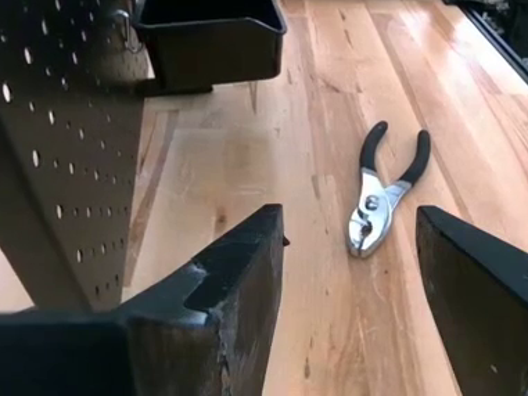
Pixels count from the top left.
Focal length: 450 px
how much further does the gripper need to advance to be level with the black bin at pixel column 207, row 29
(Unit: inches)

Close to 9.0 inches.

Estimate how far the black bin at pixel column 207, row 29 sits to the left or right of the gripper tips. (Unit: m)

Looks like 0.086 metres left.

